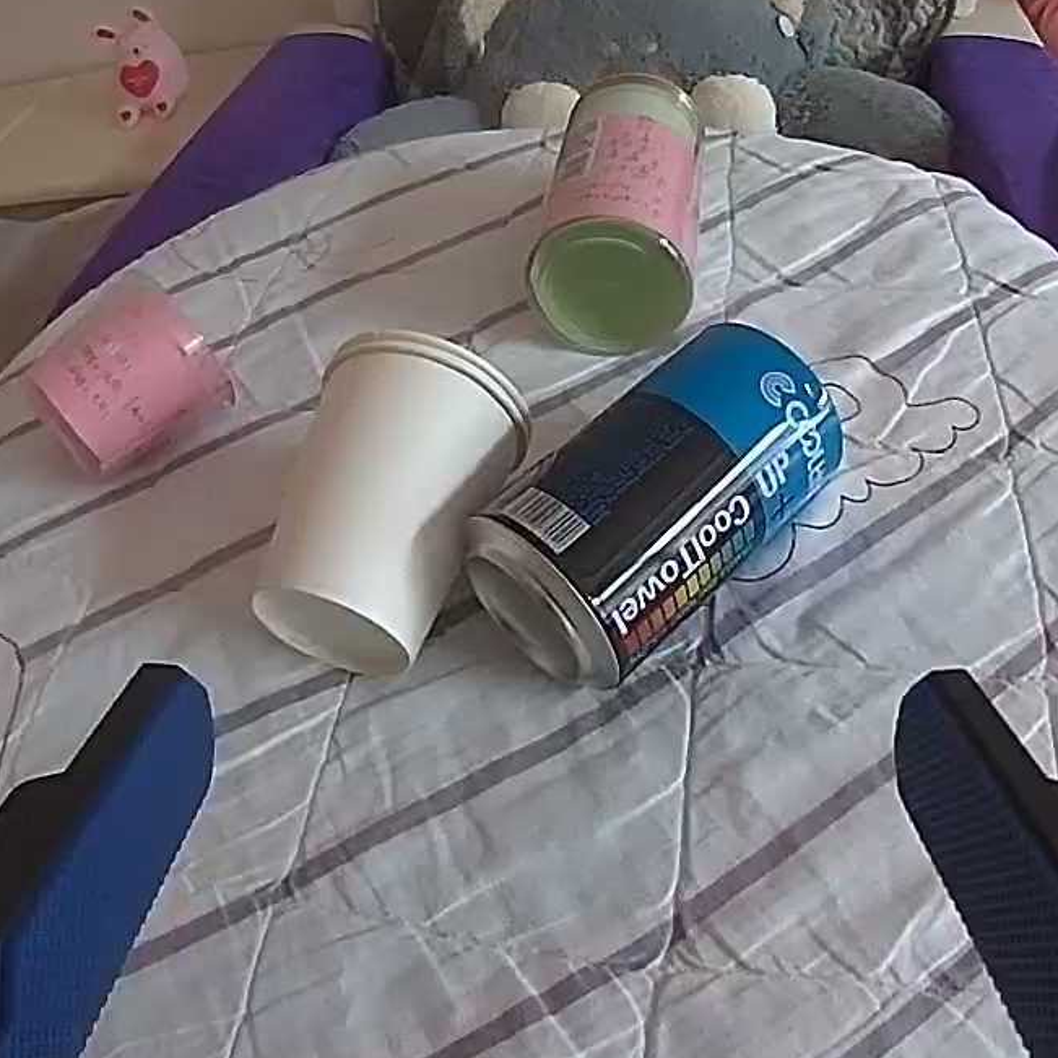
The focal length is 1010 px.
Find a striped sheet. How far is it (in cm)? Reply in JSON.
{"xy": [527, 1024], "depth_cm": 21.7}
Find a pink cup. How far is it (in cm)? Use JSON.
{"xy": [138, 371], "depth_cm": 36.0}
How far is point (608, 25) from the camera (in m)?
0.93
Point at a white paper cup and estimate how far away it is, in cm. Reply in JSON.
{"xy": [418, 437], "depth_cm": 30.0}
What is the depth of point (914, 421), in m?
0.35
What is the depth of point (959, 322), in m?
0.39
